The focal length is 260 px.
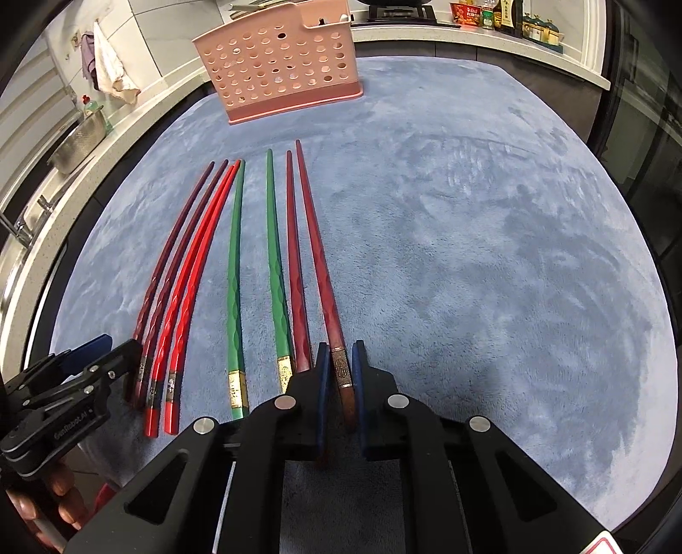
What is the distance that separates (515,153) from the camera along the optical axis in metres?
0.18

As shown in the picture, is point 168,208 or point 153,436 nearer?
point 153,436

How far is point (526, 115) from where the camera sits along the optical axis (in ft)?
0.69

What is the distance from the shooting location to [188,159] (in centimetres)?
26.9

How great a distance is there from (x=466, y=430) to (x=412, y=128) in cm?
24.2

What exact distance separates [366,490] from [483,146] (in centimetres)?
25.8

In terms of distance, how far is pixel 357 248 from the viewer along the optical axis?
154 millimetres

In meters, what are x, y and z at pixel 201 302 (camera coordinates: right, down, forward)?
(-0.092, 0.010, 0.156)

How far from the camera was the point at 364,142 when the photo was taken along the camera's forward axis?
206 mm

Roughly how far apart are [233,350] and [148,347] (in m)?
0.08

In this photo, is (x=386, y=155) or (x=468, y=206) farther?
(x=386, y=155)

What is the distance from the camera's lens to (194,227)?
0.19m

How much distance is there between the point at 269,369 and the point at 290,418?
6.2cm

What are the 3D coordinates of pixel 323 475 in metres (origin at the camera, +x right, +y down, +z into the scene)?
(-0.009, 0.086, 0.098)

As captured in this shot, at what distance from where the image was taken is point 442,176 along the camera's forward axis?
0.17m

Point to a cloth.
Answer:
[111,64]

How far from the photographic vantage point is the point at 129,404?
0.13 meters

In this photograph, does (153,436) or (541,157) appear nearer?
(153,436)
